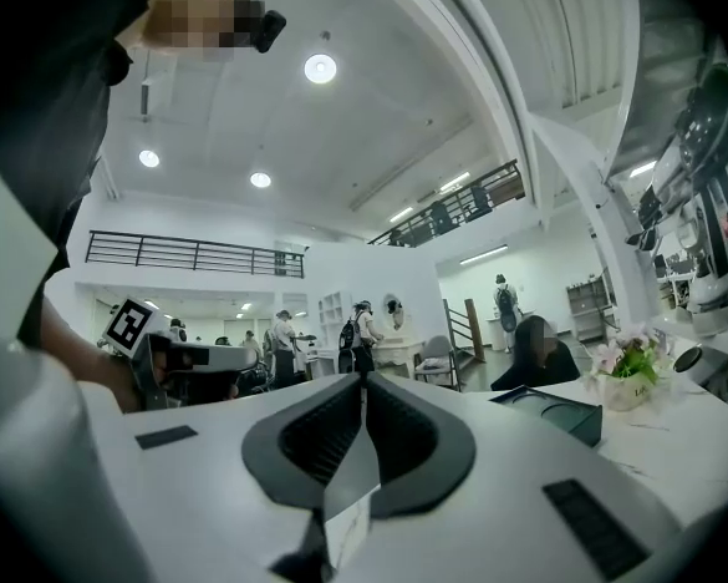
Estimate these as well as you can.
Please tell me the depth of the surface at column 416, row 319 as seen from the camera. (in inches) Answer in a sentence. The surface at column 416, row 319 has a depth from the camera of 108.9 in.
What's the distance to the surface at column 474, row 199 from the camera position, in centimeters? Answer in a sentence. The surface at column 474, row 199 lies at roughly 358.4 cm from the camera.
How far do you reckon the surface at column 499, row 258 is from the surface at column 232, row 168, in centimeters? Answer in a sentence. The distance of the surface at column 499, row 258 from the surface at column 232, row 168 is about 772.3 cm.
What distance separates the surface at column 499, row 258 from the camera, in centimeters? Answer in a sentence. From the viewpoint of this photo, the surface at column 499, row 258 is 399.7 cm away.
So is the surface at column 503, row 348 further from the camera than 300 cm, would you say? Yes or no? Yes.
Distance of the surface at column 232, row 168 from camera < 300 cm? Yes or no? No.
